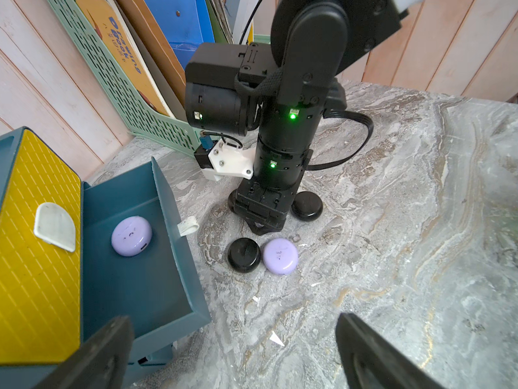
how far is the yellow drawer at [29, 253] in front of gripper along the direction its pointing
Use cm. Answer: About 5.5 cm along the axis.
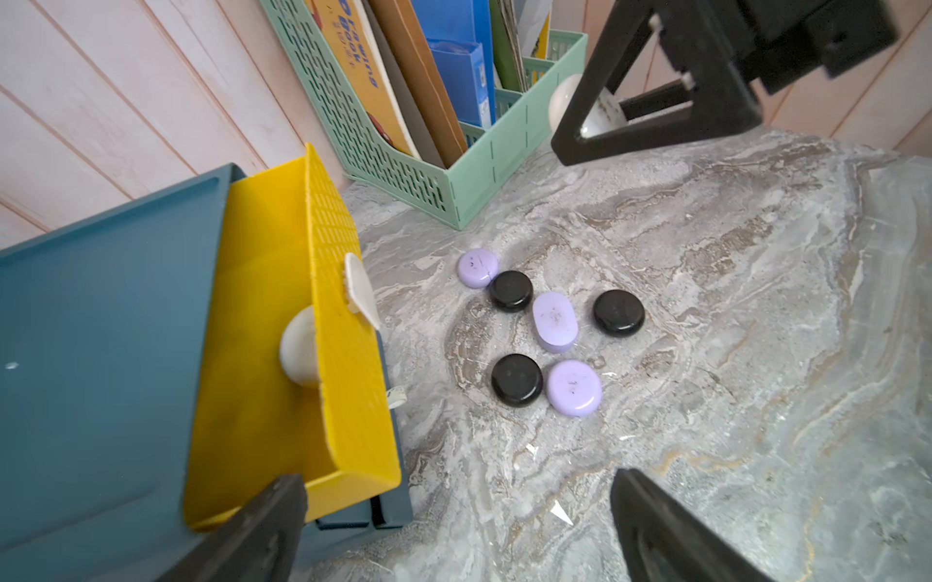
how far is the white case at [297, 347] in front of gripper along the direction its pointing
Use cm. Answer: About 8.3 cm along the axis.
